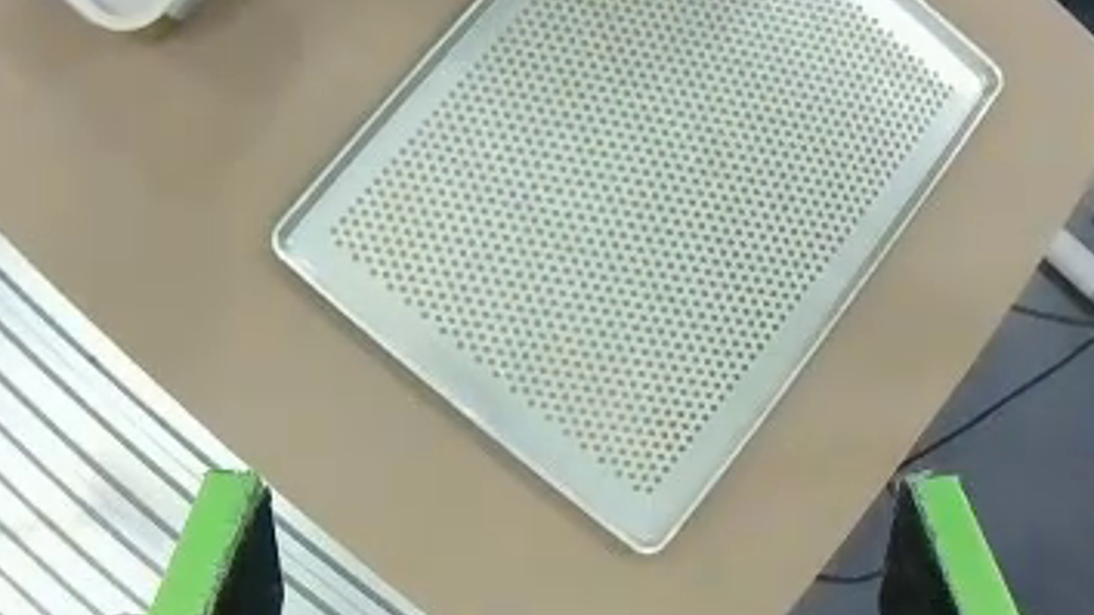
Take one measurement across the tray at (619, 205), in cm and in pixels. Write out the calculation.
Physical span ≈ 30.7 cm
Opposite edges: (463, 14), (829, 323)
Span in the image = sqrt((829 - 463)^2 + (323 - 14)^2) = 479 px
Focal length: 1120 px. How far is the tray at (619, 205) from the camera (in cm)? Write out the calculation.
Depth = focal length * physical span / span in the image = 1120 * 30.7 / 479 = 71.8 cm
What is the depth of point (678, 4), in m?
0.729
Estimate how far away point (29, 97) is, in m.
0.668
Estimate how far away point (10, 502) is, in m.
0.755
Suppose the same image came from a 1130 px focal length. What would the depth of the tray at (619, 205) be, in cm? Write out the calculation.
Depth = focal length * physical span / span in the image = 1130 * 30.7 / 479 = 72.4 cm
